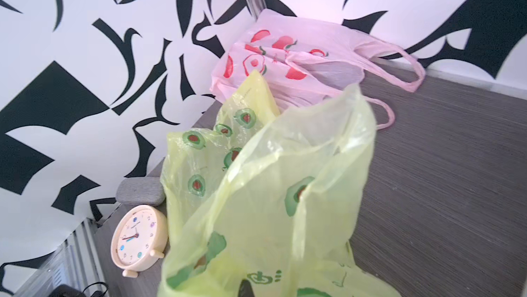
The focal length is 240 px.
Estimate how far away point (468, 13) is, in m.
0.357
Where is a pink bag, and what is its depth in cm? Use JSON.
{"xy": [310, 56], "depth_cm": 52.4}
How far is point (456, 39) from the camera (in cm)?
38.9
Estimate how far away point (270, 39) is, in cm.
62.0
